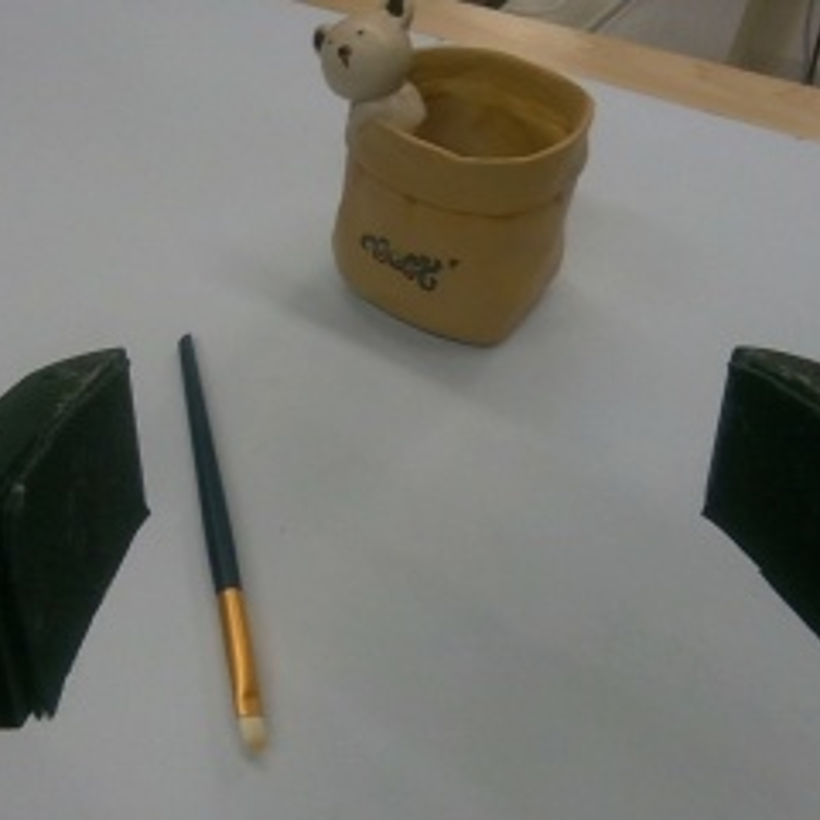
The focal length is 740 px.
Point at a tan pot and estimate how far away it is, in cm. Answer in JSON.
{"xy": [459, 189], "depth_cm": 22.2}
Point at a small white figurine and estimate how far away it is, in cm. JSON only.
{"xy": [363, 46], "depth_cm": 21.4}
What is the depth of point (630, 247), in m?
0.308
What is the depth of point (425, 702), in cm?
19.0
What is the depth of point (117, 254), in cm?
31.1
